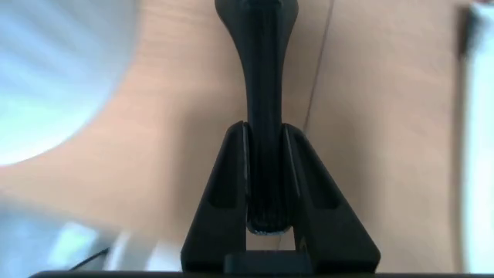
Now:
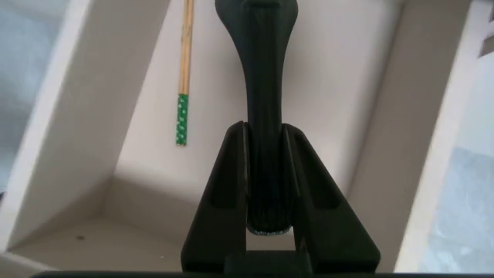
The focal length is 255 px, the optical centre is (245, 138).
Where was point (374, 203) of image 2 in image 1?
out of view
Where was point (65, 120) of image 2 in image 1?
out of view
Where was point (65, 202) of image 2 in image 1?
out of view
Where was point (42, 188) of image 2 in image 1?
out of view
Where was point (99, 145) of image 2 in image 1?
out of view
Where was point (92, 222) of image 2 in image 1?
out of view
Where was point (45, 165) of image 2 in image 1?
out of view
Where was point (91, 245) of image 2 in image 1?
out of view
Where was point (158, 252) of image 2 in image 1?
out of view
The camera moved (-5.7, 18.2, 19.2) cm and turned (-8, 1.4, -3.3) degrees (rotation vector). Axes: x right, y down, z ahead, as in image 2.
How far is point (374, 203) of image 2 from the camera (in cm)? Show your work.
Match in image 1: out of view, so can't triangulate
Depth ≈ 27.5 cm
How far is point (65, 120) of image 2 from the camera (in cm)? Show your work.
Match in image 1: out of view, so can't triangulate
Depth ≈ 24.9 cm
